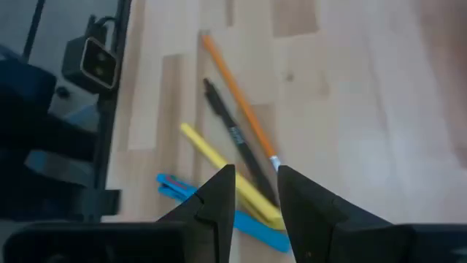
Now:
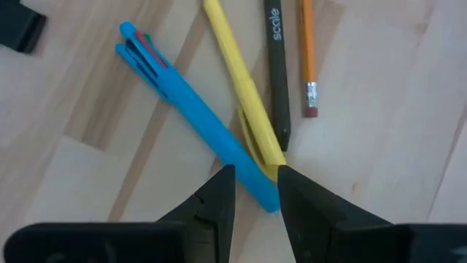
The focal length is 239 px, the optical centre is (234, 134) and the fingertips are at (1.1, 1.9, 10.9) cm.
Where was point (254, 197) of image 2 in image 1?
[266, 243]
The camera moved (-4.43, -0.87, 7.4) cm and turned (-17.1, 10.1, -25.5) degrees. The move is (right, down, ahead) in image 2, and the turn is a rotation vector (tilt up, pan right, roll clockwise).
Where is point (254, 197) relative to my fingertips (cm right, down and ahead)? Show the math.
Same point in image 1: (266, 243)
Lens distortion: small
Corrected for the turn = (266, 243) rotated by (17.1, -10.1, 25.5) degrees = (193, 161)
Disparity in x = 193 - 254 = -61 px
Pixels from centre = 193 - 234 = -41 px
Depth = (focal length × move right - pixels from centre × move ahead) / disparity = (239 × (-4.43) - (-41) × 7.4) / (-61) = (-1058.77 - (-303.4)) / (-61) = -755.37 / (-61) = 12.4 cm
Right of the camera = (x - centre x) × depth / focal length = (254 - 234) × 12.4 / 239 = 1.0 cm
Down from the camera = (y - centre y) × depth / focal length = (197 - 134) × 12.4 / 239 = 3.3 cm
From the fingertips = (right, down, depth) - fingertips = (1.0, 3.3, 12.4) - (1.1, 1.9, 10.9) = (-0.1, 1.4, 1.5) cm
Is that point where the fingertips would close? no
